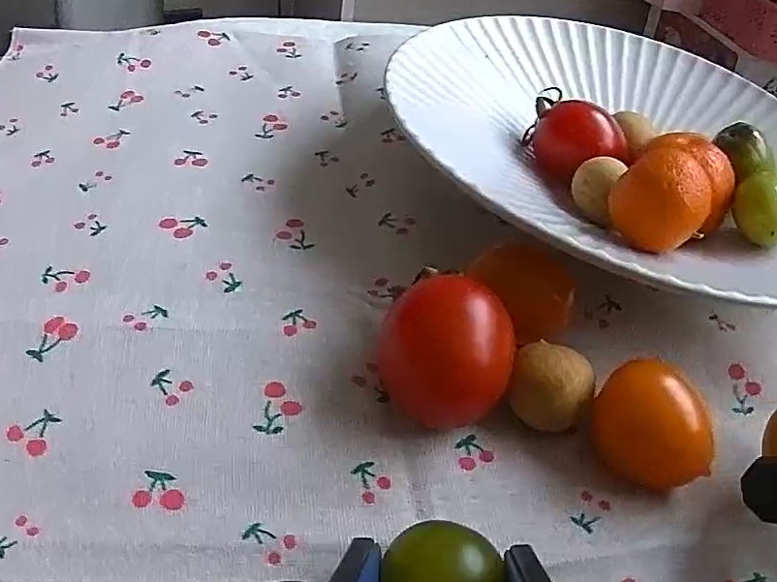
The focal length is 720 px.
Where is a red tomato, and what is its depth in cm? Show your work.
Location: (449, 340)
Endpoints: (445, 274), (445, 428)
Apparent size = 428 − 274 = 154 px
True size ≈ 4.1 cm
Depth = focal length × true size ÷ apparent size = 720 × 4.1 ÷ 154 = 19.2 cm
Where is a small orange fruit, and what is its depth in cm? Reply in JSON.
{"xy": [658, 204], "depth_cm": 22.6}
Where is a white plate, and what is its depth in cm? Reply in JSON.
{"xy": [464, 82], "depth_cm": 28.7}
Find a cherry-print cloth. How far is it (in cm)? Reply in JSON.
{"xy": [93, 375], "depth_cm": 19.6}
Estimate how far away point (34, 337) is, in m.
0.20
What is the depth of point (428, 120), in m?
0.25
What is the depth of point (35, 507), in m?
0.17
